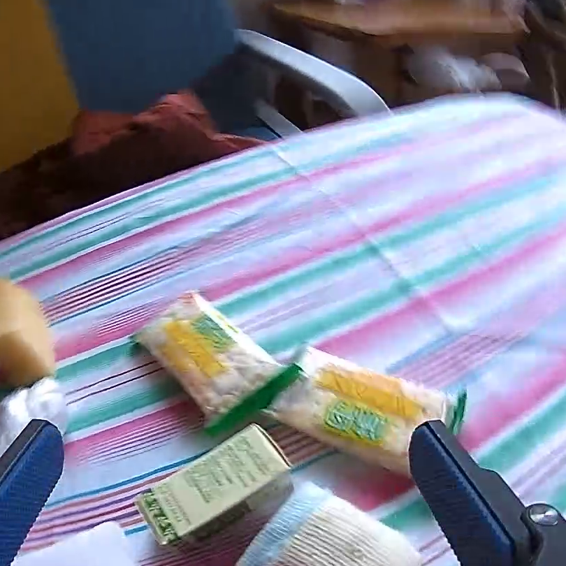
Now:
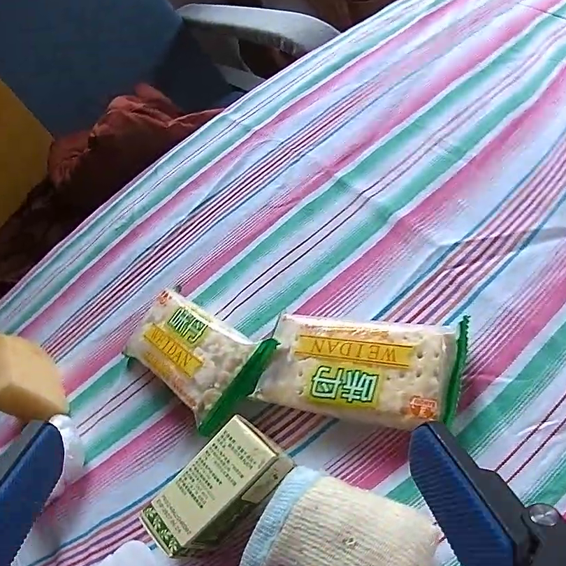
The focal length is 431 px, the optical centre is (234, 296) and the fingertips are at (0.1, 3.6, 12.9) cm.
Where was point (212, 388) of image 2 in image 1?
[231, 394]
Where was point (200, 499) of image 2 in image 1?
[207, 494]
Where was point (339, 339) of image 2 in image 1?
[359, 381]
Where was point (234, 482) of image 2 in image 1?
[246, 485]
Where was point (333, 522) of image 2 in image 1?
[344, 533]
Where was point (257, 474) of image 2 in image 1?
[268, 482]
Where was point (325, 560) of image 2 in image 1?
out of view
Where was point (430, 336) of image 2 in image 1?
[435, 399]
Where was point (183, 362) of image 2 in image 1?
[204, 363]
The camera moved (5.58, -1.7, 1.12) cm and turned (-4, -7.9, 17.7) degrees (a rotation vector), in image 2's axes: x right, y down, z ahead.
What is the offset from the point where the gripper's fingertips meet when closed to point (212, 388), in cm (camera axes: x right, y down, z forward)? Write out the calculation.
In image 1: (231, 394)
Lens distortion: small
Corrected for the turn = (231, 394) rotated by (4, 7.9, -17.7) degrees = (315, 351)
Shift in x = 315 − 212 = 103 px
Pixels from centre = 315 − 234 = 81 px
Depth = (focal length × move right − pixels from centre × move ahead) / shift = (431 × 5.58 − 81 × 1.12) / 103 = (2404.98 − 90.72) / 103 = 2314.26 / 103 = 22.5 cm
Right of the camera = (x − centre x) × depth / focal length = (212 − 234) × 22.5 / 431 = -1.1 cm
Down from the camera = (y − centre y) × depth / focal length = (388 − 296) × 22.5 / 431 = 4.8 cm
From the fingertips = (right, down, depth) − fingertips = (-1.1, 4.8, 22.5) − (0.1, 3.6, 12.9) = (-1.2, 1.2, 9.6) cm
Would closing now pinch that exact spot? no
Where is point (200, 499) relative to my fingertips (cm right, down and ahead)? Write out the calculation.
In image 1: (207, 494)
Lens distortion: noticeable, but triangulation still works here
Corrected for the turn = (207, 494) rotated by (4, 7.9, -17.7) degrees = (321, 451)
Shift in x = 321 − 200 = 121 px
Pixels from centre = 321 − 234 = 87 px
Depth = (focal length × move right − pixels from centre × move ahead) / shift = (431 × 5.58 − 87 × 1.12) / 121 = (2404.98 − 97.44) / 121 = 2307.54 / 121 = 19.1 cm
Right of the camera ≈ -1.6 cm
Down from the camera ≈ 9.9 cm
From the fingertips = (right, down, depth) − fingertips = (-1.6, 9.9, 19.1) − (0.1, 3.6, 12.9) = (-1.7, 6.3, 6.2) cm
Would closing now pinch that exact spot? no
